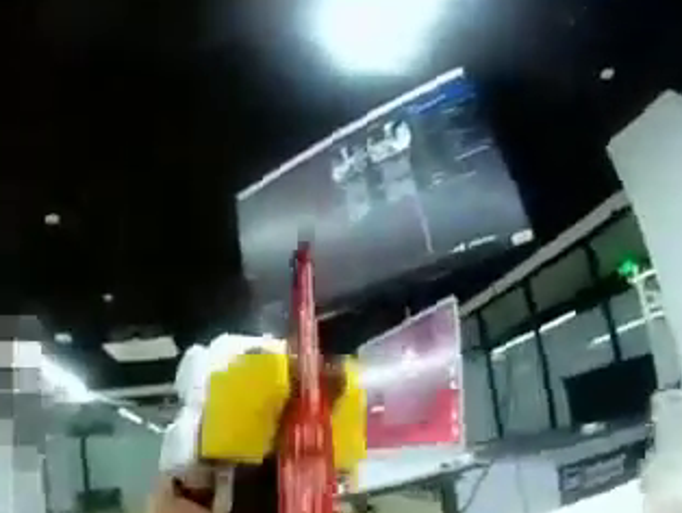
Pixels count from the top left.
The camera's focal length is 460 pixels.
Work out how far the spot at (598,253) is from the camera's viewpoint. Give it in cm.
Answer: About 365.5 centimeters from the camera.
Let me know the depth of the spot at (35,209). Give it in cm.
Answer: Looks like 250.1 centimeters.
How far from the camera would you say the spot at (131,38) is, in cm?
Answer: Looks like 174.0 centimeters.
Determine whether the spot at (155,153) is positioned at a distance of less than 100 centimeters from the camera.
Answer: No
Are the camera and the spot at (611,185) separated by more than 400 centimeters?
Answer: No
